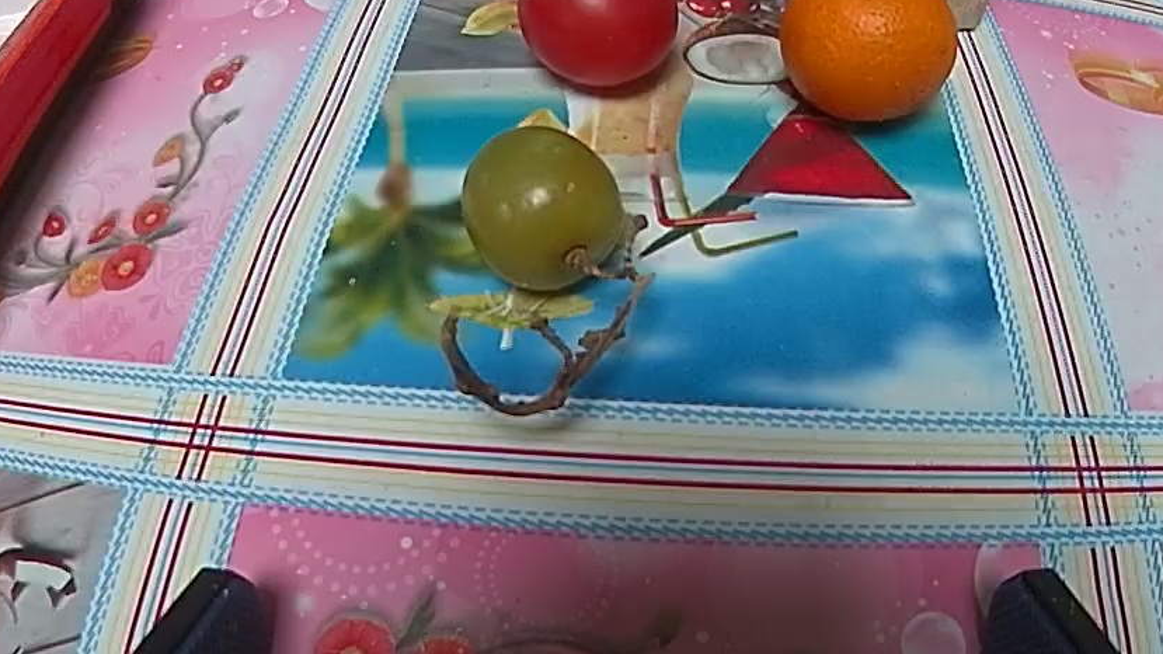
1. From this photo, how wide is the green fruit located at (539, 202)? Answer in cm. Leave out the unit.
2.4
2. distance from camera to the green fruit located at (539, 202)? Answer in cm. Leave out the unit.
12.9
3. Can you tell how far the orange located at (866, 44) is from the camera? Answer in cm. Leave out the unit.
14.7
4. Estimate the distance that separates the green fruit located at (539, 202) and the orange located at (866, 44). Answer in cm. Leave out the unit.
6.8
